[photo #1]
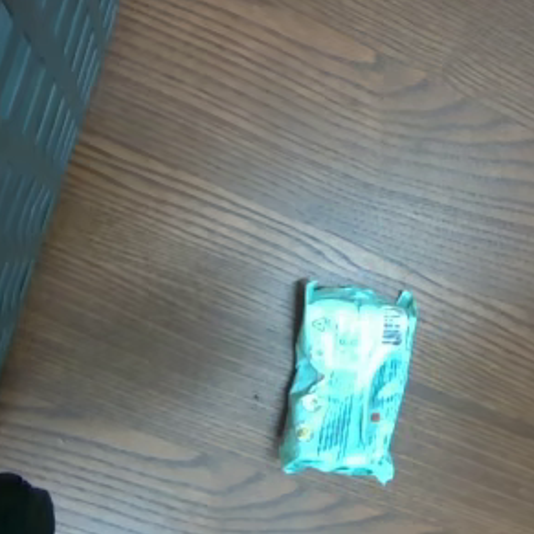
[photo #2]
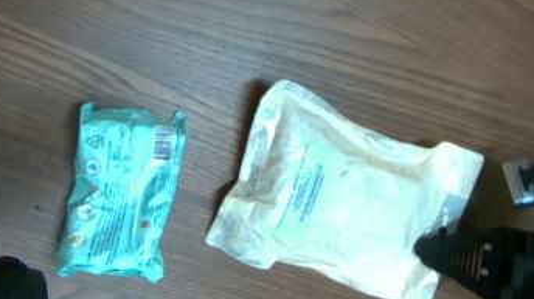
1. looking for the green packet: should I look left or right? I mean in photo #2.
Left
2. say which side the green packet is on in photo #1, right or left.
Right
